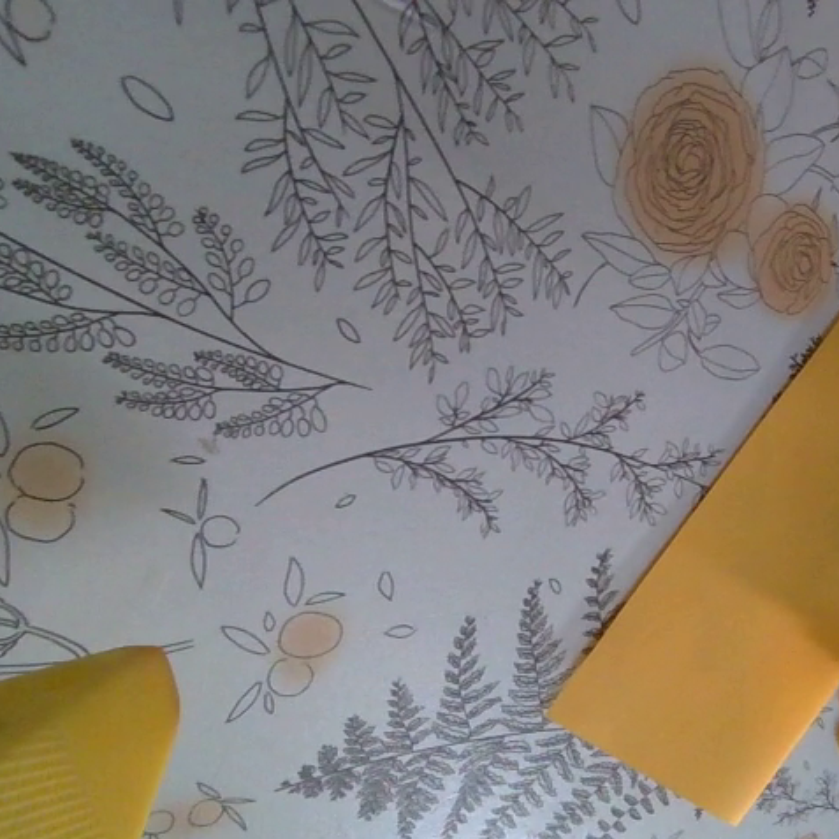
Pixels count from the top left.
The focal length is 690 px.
What horizontal direction, left or right, takes the fern-printed table cover @ (361,321) to the paper @ (838,502) in this picture?
Answer:
right
Answer farther or closer: relative to the camera, which way must the fern-printed table cover @ (361,321) move to reach the paper @ (838,502)?
Answer:
farther
Up or down: which image direction moves the gripper away from the fern-printed table cover @ (361,321)?
Answer:
down
